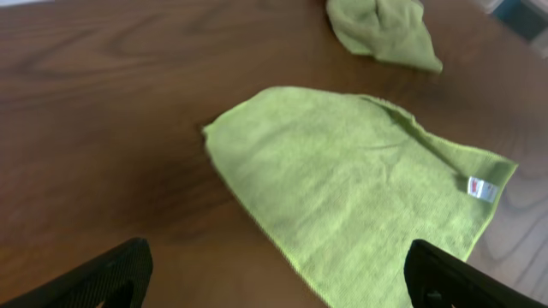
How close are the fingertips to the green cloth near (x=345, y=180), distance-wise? 9.5 inches
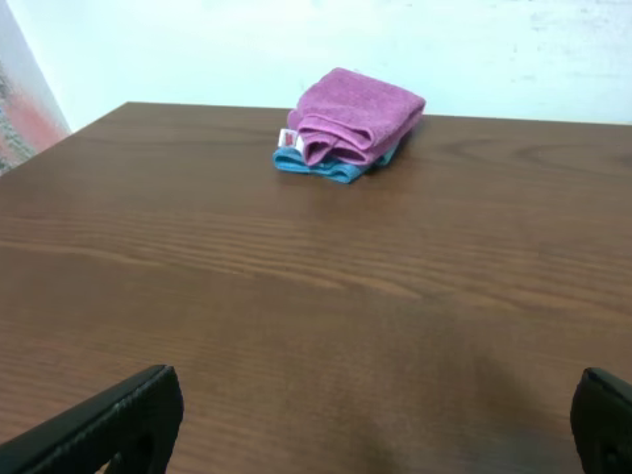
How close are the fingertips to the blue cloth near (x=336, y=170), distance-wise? 15.1 inches
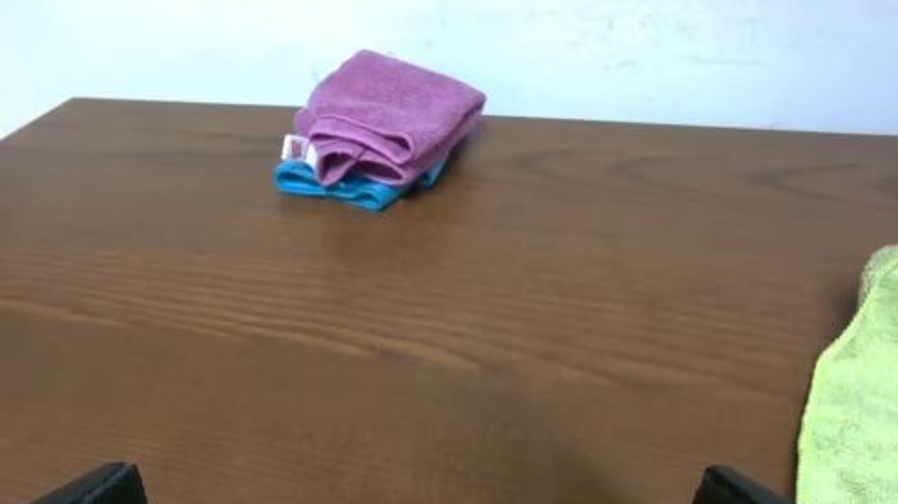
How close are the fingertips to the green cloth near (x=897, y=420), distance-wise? 12.2 inches
